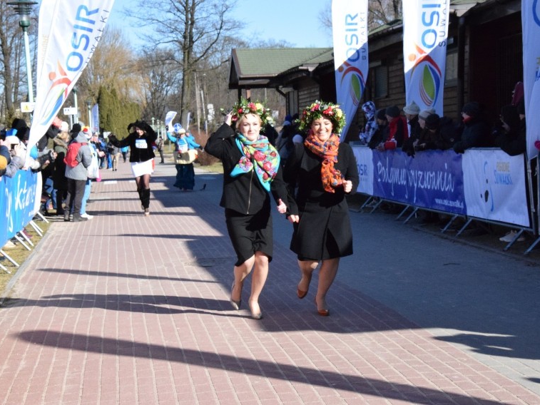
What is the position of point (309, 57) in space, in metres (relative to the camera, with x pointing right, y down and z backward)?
(1.69, -6.26, -35.34)

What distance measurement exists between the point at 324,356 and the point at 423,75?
29.2 ft

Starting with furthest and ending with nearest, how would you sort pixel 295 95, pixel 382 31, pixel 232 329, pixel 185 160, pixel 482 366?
pixel 295 95 > pixel 185 160 > pixel 382 31 > pixel 232 329 > pixel 482 366

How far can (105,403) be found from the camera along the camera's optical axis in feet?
16.5

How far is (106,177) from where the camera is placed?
34456 millimetres

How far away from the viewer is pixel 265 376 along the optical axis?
5442 millimetres

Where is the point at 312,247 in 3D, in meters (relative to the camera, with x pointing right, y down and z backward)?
(0.36, 0.39, -7.02)

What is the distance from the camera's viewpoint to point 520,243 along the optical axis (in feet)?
34.6

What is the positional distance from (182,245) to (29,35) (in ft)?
122

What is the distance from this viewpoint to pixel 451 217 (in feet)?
41.5

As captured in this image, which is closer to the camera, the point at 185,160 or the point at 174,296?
the point at 174,296

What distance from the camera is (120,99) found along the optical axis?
77905mm

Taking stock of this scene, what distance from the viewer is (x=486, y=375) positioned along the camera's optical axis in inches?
207

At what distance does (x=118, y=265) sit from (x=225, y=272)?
1.67m

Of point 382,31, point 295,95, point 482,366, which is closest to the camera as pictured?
point 482,366

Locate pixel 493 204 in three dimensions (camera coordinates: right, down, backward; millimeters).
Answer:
(2932, 23, -10806)

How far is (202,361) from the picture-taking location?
19.3 ft

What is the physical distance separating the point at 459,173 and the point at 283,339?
19.9 feet

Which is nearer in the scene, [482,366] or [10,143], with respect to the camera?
[482,366]

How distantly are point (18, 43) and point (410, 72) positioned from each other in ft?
136

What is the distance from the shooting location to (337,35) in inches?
627

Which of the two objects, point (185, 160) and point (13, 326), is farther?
point (185, 160)

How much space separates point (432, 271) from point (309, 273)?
243 cm
